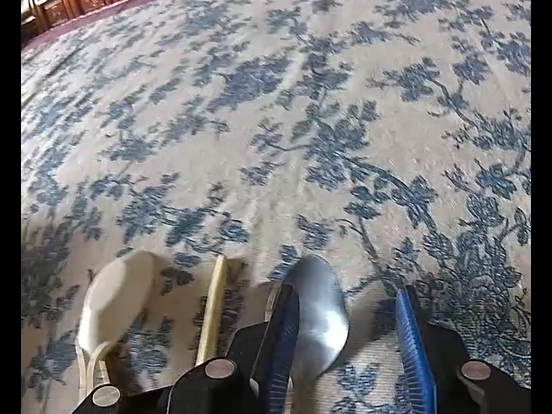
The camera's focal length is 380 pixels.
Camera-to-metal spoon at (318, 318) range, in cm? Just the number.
12.8
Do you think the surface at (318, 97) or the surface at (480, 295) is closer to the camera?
surface at (480, 295)
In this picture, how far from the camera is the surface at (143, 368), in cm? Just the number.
14.2
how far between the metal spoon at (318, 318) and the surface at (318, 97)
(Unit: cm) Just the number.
14.5
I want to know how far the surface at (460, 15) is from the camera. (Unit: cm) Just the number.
26.5
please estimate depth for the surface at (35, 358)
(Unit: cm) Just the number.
15.8
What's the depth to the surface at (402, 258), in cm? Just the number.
14.4
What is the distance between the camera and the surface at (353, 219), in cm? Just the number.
16.2
